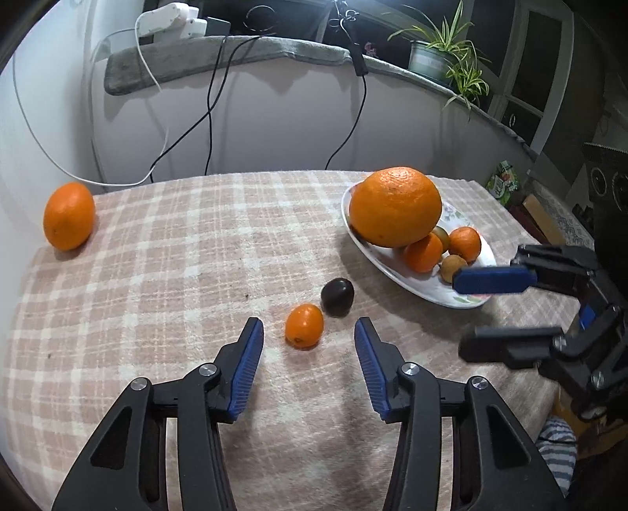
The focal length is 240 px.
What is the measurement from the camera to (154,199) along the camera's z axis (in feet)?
0.749

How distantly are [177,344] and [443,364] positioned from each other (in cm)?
19.1

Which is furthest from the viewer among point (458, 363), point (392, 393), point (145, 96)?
point (145, 96)

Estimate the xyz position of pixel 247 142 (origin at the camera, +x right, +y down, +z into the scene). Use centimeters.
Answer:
(-12.0, -22.7, 41.2)

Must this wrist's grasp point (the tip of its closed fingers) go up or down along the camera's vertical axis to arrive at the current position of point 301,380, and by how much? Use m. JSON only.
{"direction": "down", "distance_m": 0.038}

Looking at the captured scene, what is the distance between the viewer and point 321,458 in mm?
102

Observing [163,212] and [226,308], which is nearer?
[226,308]

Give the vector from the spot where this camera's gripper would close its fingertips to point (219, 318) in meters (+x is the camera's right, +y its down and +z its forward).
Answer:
(-0.062, 0.004, 0.025)

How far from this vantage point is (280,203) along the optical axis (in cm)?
25.5

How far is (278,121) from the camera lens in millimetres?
399

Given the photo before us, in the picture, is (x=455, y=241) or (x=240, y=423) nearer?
(x=240, y=423)

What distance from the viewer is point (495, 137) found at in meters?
0.568

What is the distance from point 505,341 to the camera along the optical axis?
0.075 m

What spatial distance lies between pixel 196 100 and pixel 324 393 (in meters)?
0.448

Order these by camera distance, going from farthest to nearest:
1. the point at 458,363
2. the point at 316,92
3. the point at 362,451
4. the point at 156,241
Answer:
the point at 316,92, the point at 156,241, the point at 458,363, the point at 362,451

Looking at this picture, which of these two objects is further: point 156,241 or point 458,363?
point 156,241

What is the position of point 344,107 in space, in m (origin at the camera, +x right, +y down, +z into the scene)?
(0.071, -0.311, 0.414)

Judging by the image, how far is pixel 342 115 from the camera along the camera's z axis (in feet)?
1.402

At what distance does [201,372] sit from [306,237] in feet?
0.551

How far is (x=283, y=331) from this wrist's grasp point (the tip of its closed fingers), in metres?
0.035

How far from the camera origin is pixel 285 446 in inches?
4.11

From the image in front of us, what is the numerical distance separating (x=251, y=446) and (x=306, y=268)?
141mm

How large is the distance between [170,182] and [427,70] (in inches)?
25.69

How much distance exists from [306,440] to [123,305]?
0.158 meters

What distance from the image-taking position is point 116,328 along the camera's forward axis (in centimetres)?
12.7

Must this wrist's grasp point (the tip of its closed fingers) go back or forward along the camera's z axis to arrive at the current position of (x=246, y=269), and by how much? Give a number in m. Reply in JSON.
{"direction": "forward", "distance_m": 0.058}

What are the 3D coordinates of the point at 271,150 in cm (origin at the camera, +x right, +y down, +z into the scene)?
(-7.7, -22.0, 44.1)
